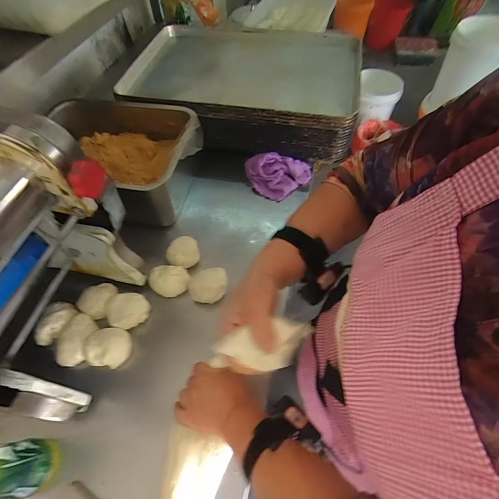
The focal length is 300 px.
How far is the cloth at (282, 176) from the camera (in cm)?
75.8
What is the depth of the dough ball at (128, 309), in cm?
56.3
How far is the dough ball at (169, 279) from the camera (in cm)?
59.4
